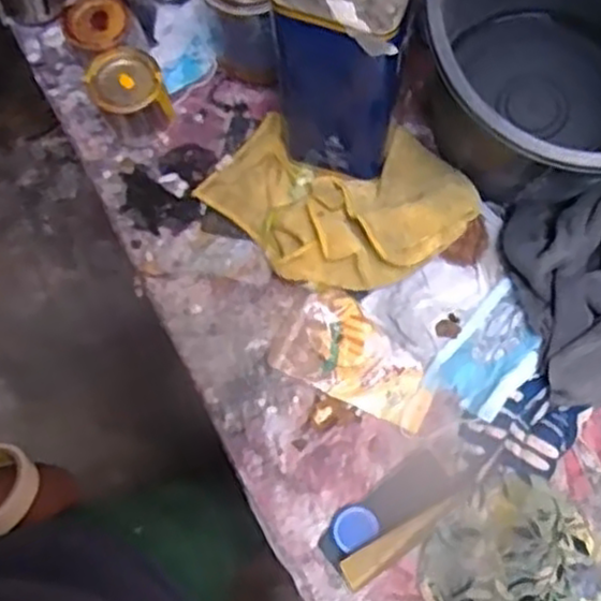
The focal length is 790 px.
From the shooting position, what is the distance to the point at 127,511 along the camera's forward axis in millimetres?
693

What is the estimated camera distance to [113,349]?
1490mm

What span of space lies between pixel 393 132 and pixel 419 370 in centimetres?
24.7

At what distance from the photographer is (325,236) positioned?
2.462 feet

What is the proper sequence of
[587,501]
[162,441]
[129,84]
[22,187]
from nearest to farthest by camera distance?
1. [587,501]
2. [129,84]
3. [162,441]
4. [22,187]

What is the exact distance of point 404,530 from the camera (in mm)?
675

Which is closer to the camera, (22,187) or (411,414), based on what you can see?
(411,414)

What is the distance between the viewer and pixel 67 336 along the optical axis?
5.035 ft

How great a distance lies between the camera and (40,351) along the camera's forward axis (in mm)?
1534

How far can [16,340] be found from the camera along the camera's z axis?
1553mm

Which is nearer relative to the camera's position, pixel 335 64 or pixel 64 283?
pixel 335 64

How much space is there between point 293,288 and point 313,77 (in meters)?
0.214

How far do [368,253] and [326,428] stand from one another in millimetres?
173

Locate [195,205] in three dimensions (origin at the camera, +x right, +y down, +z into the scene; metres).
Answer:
(-0.108, -0.098, 0.830)

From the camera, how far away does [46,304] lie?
62.17 inches

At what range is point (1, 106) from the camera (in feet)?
5.612

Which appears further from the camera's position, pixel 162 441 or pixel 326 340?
pixel 162 441

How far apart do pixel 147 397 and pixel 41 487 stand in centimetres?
80.5

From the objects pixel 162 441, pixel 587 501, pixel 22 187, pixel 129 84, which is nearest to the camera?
pixel 587 501

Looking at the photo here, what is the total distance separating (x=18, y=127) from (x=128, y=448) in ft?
2.328

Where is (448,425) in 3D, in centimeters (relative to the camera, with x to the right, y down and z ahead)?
(14.2, 12.0, 74.3)

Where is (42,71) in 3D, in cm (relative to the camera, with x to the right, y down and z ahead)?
(-27.9, -24.9, 88.7)

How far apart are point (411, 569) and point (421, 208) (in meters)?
0.329
